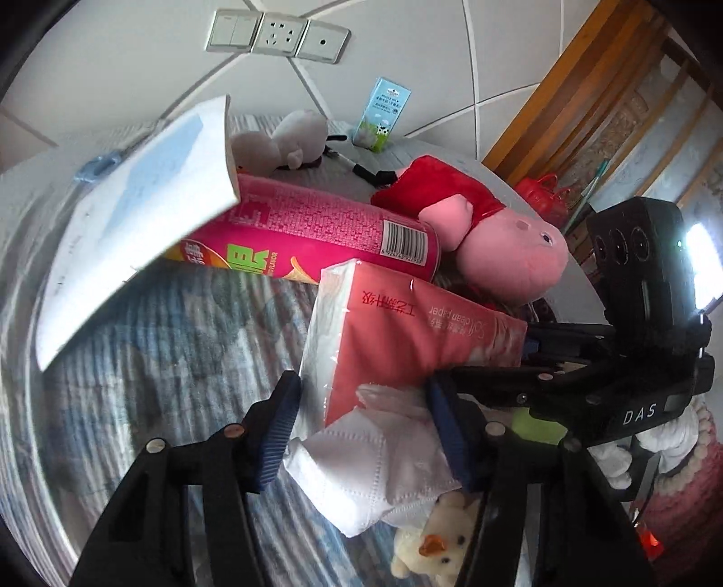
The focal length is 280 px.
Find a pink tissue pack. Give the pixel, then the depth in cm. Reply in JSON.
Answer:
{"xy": [398, 334], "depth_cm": 10.2}

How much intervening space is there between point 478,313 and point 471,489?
0.254ft

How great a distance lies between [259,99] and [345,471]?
59.4 cm

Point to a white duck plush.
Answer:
[434, 547]

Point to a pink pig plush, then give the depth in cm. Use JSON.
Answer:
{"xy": [497, 235], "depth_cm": 20.6}

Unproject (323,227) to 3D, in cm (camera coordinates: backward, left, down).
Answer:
(-16.0, 2.3, -4.7)

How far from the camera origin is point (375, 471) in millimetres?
81

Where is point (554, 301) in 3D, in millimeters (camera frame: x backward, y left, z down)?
(-377, -317, -7)

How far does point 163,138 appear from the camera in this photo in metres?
0.132

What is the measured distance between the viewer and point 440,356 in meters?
0.111

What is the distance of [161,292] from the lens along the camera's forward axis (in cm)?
15.6

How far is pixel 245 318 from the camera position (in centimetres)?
17.4

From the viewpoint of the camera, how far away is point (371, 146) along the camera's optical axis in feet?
1.268

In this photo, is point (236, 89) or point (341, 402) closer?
point (341, 402)

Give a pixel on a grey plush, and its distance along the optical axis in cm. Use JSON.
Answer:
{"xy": [280, 145], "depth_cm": 24.0}

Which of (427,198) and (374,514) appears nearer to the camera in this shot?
(374,514)

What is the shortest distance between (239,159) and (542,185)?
90.1 centimetres

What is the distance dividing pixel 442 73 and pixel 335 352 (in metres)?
0.744

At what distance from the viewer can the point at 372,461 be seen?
0.083m

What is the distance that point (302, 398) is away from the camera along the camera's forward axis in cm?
11.5

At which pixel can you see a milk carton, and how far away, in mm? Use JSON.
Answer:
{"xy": [382, 113], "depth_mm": 339}

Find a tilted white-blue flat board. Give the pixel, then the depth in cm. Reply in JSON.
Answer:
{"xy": [131, 226], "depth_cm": 9.2}

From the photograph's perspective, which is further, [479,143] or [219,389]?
[479,143]
